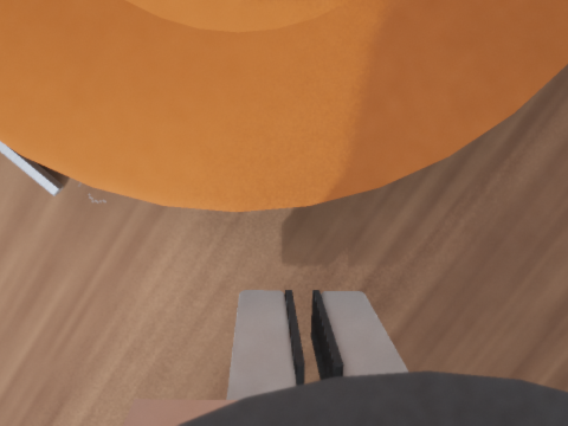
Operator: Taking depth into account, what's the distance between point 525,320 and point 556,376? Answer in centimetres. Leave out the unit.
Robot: 2.0
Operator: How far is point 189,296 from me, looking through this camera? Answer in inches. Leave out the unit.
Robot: 5.0
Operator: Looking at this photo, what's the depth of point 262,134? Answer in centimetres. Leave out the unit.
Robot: 10.6
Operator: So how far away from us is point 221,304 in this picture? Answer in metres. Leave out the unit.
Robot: 0.129
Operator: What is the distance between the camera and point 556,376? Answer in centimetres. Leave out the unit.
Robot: 13.9
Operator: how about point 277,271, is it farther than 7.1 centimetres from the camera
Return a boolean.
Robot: True
